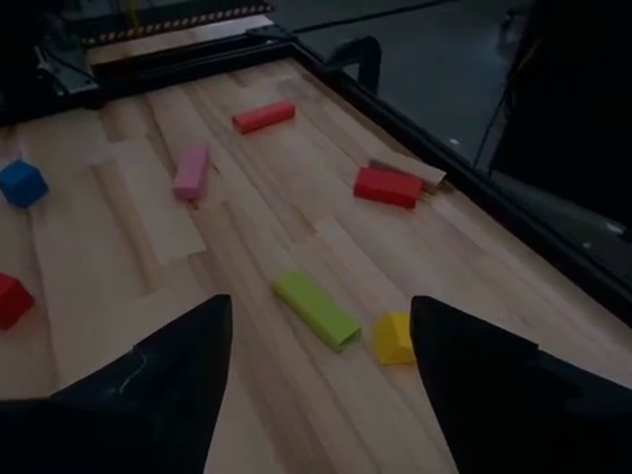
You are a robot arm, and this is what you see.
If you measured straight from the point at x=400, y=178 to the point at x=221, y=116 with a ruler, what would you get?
~9.4 inches

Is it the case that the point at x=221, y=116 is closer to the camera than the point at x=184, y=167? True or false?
False

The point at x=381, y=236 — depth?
~15.5 inches

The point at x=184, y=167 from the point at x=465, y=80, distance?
~96.7 inches

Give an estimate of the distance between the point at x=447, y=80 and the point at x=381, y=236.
~94.7 inches

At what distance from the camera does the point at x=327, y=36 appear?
~113.8 inches

